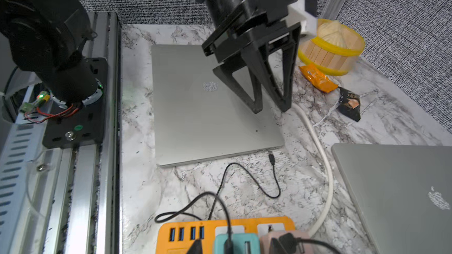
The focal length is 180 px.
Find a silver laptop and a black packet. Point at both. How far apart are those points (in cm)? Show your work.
Silver laptop: at (420, 192), depth ≈ 30.3 cm
Black packet: at (349, 103), depth ≈ 39.4 cm
Difference in the image plane ≈ 17.9 cm
Depth difference = 39.4 - 30.3 = 9.1 cm
Distance = √(difference in the image plane² + depth difference²) = √(17.9² + 9.1²) = 20.1 cm
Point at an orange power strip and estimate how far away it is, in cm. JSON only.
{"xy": [178, 234], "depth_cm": 19.2}
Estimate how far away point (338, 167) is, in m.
0.314
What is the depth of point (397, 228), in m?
0.261
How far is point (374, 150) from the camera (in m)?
0.337
